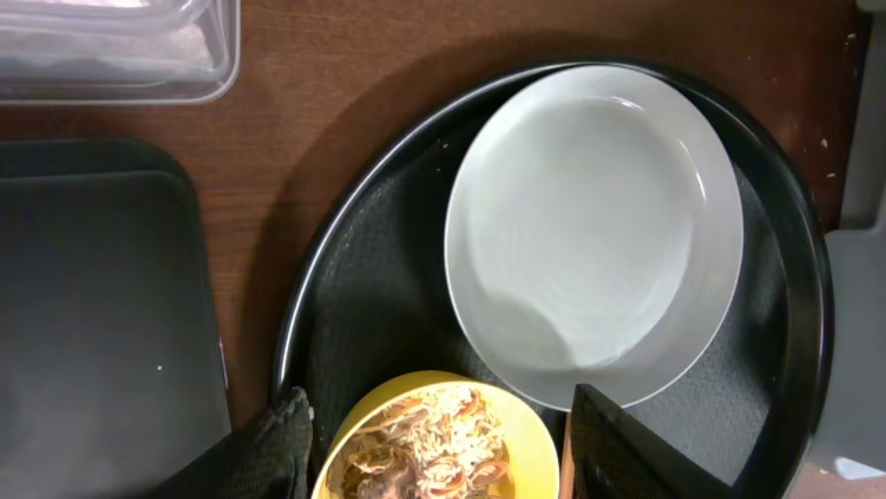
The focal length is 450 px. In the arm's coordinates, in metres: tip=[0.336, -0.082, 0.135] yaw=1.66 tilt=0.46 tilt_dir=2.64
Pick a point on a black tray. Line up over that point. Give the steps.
Black tray: pixel (370, 326)
Spot straight below the gripper: (367, 293)
Offset right in the image ≈ 0.001 m
Offset up in the image ≈ -0.017 m
Image right, in the arm's axes = (cos(yaw), sin(yaw)) = (cos(1.66), sin(1.66)) = (-0.089, 0.996)
Image up, in the arm's axes = (-sin(yaw), cos(yaw)) = (-0.996, -0.089)
Move = offset right × image right + offset up × image up = 0.001 × (-0.089, 0.996) + (-0.017) × (-0.996, -0.089) = (0.017, 0.003) m
Goal = tip + move = (0.336, -0.082) + (0.017, 0.003) = (0.353, -0.079) m
Distance to move = √(0.017² + 0.003²) = 0.017 m
Lined up before moving (within 0.02 m)? 0.017 < 0.02, so yes
